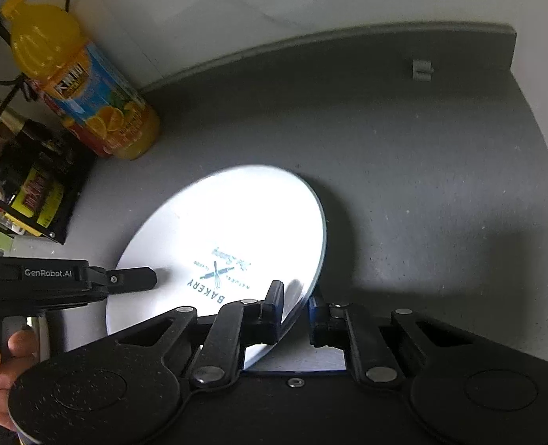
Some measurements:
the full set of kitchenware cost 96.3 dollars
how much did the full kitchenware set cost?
it cost 96.3 dollars.
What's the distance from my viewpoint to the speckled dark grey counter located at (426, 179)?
19.0cm
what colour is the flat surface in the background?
dark grey
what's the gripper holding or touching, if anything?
the edge of a white plate
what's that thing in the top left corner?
it's a bottle of orange drink.
